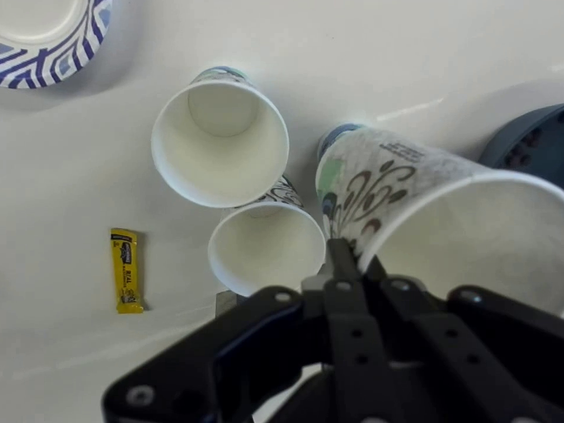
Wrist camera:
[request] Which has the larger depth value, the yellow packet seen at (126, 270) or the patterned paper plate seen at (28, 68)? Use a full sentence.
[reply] Between the yellow packet seen at (126, 270) and the patterned paper plate seen at (28, 68), the more distant from the lens is the yellow packet.
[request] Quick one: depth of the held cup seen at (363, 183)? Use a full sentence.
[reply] The held cup seen at (363, 183) has a depth from the camera of 17.0cm.
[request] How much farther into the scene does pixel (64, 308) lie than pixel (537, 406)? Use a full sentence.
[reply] The extra depth of pixel (64, 308) over pixel (537, 406) is 39.1cm.
